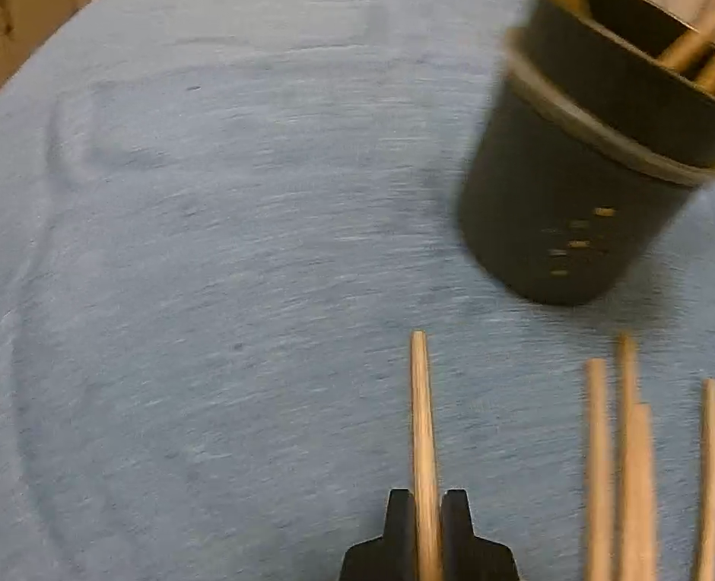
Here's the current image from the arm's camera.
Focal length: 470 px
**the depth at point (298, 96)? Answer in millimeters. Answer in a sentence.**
In this image, the depth of point (298, 96) is roughly 227 mm.

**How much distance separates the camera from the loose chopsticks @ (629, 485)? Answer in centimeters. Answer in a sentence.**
The camera is separated from the loose chopsticks @ (629, 485) by 12.0 cm.

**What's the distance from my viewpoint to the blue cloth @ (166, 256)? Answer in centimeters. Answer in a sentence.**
The blue cloth @ (166, 256) sits 16.5 cm from the camera.

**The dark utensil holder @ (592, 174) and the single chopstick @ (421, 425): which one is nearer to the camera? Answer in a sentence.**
Comparing how far the dark utensil holder @ (592, 174) and the single chopstick @ (421, 425) are from the camera, the nearer is the dark utensil holder.

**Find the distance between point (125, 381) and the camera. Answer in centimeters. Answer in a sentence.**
Along the camera's viewing axis, point (125, 381) is 13.7 cm out.

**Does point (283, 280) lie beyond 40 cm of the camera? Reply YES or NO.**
NO

